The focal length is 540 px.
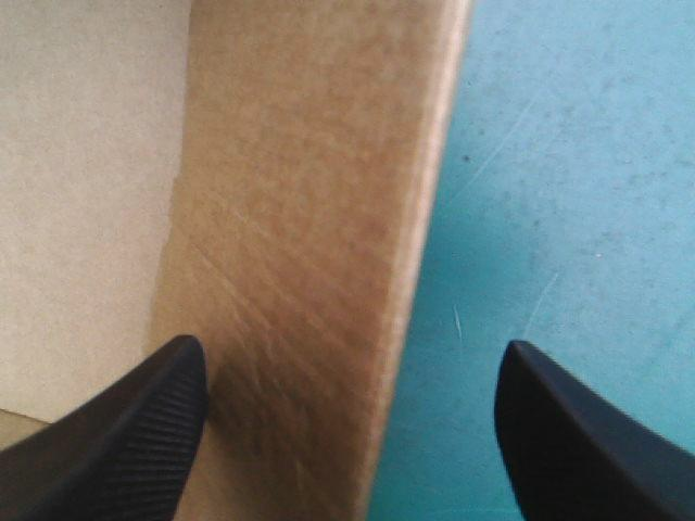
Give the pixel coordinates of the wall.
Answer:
(305,217)

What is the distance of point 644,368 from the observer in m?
0.18

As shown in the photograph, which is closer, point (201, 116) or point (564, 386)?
point (564, 386)

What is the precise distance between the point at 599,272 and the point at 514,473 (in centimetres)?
8.9

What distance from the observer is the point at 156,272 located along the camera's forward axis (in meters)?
0.20

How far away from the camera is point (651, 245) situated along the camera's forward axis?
17.2 cm

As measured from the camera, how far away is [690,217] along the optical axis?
0.17 m

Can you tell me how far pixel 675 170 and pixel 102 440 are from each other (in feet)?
0.56

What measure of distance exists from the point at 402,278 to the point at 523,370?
4.1cm

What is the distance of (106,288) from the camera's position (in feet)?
0.67

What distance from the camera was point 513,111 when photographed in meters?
0.17

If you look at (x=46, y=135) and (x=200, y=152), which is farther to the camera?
(x=46, y=135)

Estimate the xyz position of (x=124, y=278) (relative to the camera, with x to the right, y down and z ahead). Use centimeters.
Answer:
(-8.3, 1.6, 20.1)

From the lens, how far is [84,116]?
0.631ft

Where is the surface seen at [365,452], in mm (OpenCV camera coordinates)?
(3, 35, 86)

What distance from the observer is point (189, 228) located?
0.17 m

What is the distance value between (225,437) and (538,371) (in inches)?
2.96
